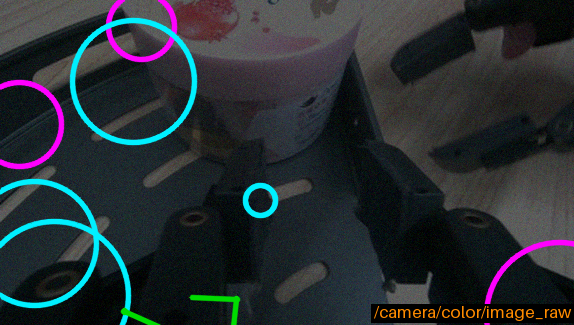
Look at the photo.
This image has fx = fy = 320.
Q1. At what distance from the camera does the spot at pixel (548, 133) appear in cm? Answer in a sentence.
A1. It's 12.7 cm away.

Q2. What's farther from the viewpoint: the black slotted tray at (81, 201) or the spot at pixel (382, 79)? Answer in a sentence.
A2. The spot at pixel (382, 79) is the more distant one.

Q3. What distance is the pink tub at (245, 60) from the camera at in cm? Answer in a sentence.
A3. The pink tub at (245, 60) sits about 10.4 cm away.

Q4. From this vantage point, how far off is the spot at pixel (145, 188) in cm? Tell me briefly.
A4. Roughly 15.3 cm from the viewpoint.

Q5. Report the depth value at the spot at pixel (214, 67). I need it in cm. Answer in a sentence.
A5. I'd estimate 10.6 cm.

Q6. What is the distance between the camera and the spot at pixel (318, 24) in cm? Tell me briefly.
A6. 11.5 cm, roughly.

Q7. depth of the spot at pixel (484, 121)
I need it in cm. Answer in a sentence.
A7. The camera is 19.4 cm from the spot at pixel (484, 121).

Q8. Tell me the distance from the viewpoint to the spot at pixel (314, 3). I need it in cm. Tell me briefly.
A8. Roughly 12.0 cm from the viewpoint.

